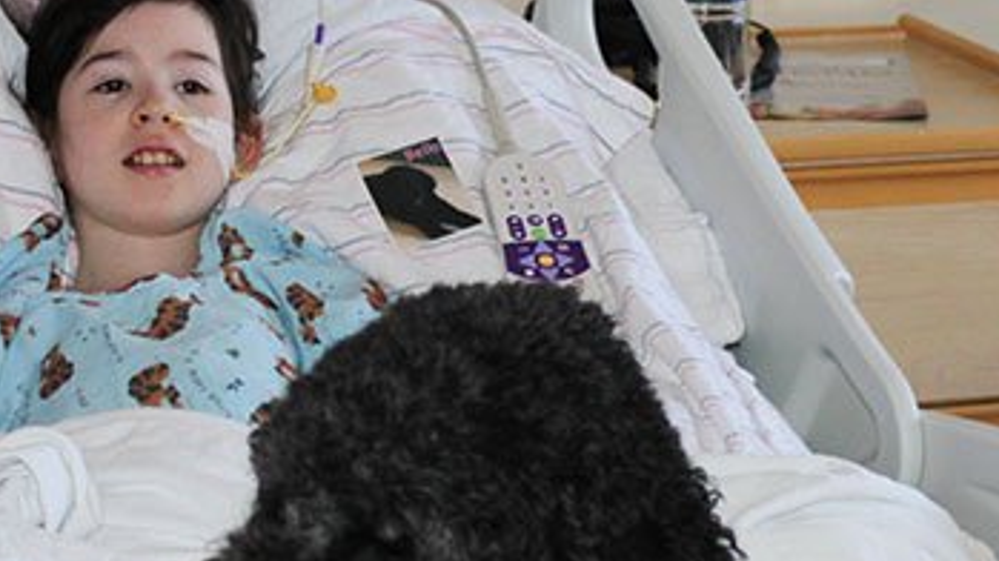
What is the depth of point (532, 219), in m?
2.434
